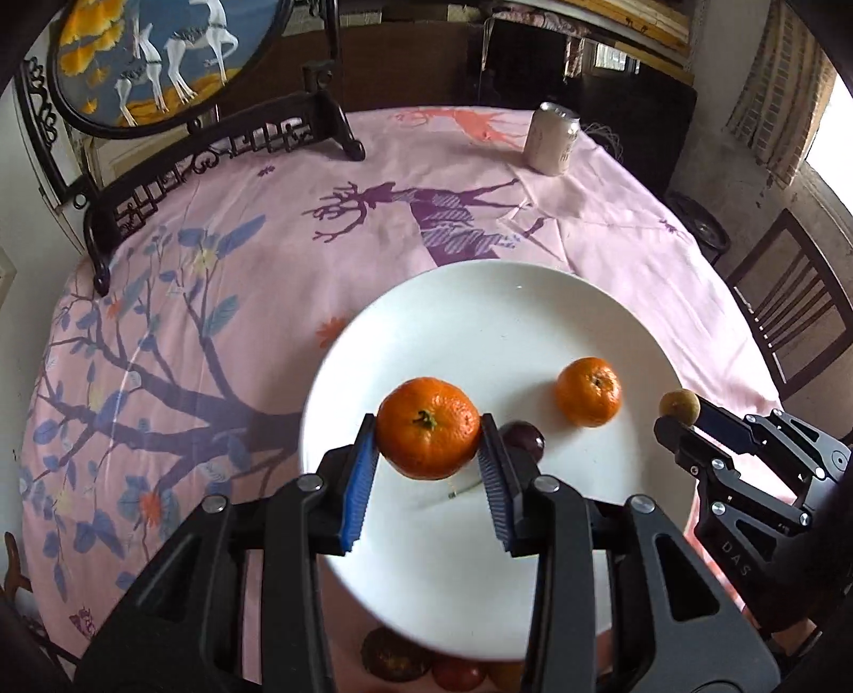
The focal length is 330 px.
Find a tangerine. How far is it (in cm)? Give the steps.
Pixel: (427, 422)
Edges: (394, 390), (461, 467)
Apparent size = sqrt((461 - 394)^2 + (467 - 390)^2) = 102 px
Actual size ≈ 3.7 cm
Depth = focal length * actual size / apparent size = 330 * 3.7 / 102 = 12.0 cm
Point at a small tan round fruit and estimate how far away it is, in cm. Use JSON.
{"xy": [682, 405], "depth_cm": 13.6}
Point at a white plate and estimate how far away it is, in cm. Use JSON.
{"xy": [496, 328], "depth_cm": 22.9}
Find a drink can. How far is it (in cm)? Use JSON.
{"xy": [555, 126], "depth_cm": 31.9}
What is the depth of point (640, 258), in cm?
29.4
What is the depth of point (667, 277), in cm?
28.5
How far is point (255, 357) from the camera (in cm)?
21.5
